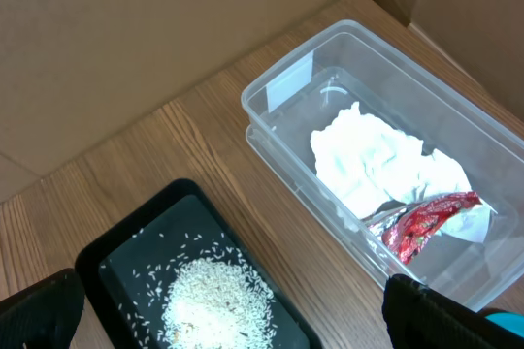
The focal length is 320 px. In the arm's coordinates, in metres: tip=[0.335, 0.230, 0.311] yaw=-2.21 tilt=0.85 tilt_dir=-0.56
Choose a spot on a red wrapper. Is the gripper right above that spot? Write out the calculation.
Red wrapper: pixel (423, 223)
Spot straight below the gripper: (255, 300)
Error right in the image ≈ 0.198 m
Error up in the image ≈ 0.085 m
Image right, in the arm's axes = (cos(yaw), sin(yaw)) = (cos(-2.21), sin(-2.21)) = (-0.597, -0.803)
Image up, in the arm's axes = (-sin(yaw), cos(yaw)) = (0.803, -0.597)
Move = error right · image right + error up · image up = 0.198 · (-0.597, -0.803) + 0.085 · (0.803, -0.597) = (-0.050, -0.210) m
New position = tip + move = (0.335, 0.230) + (-0.050, -0.210) = (0.285, 0.020) m
Distance to move = √((-0.050)² + (-0.210)²) = 0.216 m
Lined up (within 0.02 m)? 0.216 ≥ 0.02, so no
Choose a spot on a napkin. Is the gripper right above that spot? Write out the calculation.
Napkin: pixel (370, 160)
Spot straight below the gripper: (255, 300)
Error right in the image ≈ 0.154 m
Error up in the image ≈ 0.173 m
Image right, in the arm's axes = (cos(yaw), sin(yaw)) = (cos(-2.21), sin(-2.21)) = (-0.597, -0.803)
Image up, in the arm's axes = (-sin(yaw), cos(yaw)) = (0.803, -0.597)
Move = error right · image right + error up · image up = 0.154 · (-0.597, -0.803) + 0.173 · (0.803, -0.597) = (0.047, -0.227) m
New position = tip + move = (0.335, 0.230) + (0.047, -0.227) = (0.382, 0.003) m
Distance to move = √(0.047² + (-0.227)²) = 0.232 m
Lined up (within 0.02 m)? 0.232 ≥ 0.02, so no
